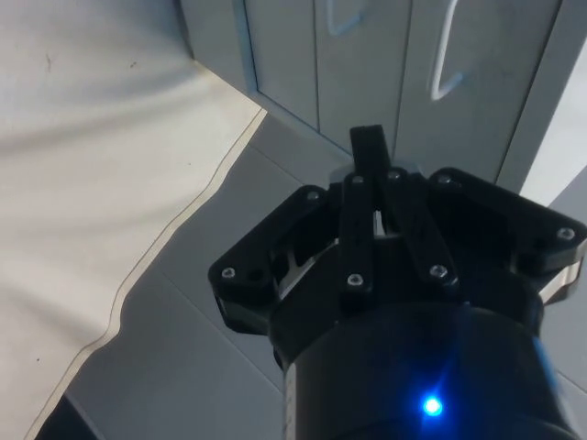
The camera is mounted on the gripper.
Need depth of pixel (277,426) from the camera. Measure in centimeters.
around 121.7 cm

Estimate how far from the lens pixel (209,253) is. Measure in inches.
around 54.0 in

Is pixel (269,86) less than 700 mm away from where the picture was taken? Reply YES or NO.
YES

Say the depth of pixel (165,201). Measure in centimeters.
around 63.5 cm

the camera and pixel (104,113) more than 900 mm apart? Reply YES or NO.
NO

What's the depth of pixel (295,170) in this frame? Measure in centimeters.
around 128.4 cm

